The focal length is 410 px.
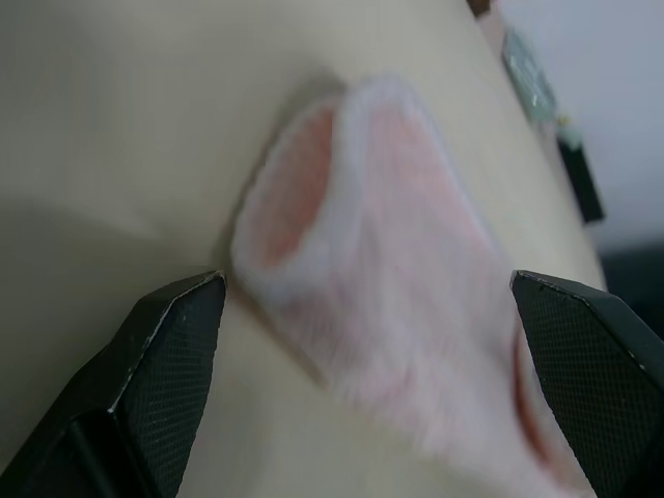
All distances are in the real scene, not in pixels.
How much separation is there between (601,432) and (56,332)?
95 mm

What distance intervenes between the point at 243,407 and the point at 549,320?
0.228 feet

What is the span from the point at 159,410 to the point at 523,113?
0.612 meters

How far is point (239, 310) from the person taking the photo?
9.8 centimetres

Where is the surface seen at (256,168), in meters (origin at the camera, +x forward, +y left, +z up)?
(0.111, 0.020, 0.022)

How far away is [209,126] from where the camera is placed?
0.105 meters

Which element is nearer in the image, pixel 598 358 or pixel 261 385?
pixel 598 358

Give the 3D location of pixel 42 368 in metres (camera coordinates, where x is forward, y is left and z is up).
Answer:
(0.068, 0.049, -0.020)

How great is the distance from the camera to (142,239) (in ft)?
0.282

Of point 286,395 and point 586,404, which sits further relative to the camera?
point 286,395

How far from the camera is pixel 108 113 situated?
0.283ft

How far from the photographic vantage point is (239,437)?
0.296ft

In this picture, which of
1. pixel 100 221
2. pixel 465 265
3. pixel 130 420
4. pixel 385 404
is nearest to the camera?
pixel 130 420

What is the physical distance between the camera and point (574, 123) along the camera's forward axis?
2.582ft

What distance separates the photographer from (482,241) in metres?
0.216

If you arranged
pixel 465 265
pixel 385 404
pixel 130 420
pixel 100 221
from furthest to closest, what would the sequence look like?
pixel 465 265
pixel 385 404
pixel 100 221
pixel 130 420

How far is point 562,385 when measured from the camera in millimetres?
79

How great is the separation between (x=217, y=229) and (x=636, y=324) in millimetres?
86

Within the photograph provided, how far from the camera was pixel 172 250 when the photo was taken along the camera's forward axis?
0.297 ft

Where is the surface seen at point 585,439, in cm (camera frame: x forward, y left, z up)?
(7.2, -4.5, -3.4)

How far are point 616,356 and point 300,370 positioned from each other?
7.0 cm

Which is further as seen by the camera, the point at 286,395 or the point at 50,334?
the point at 286,395

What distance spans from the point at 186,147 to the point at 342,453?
90mm
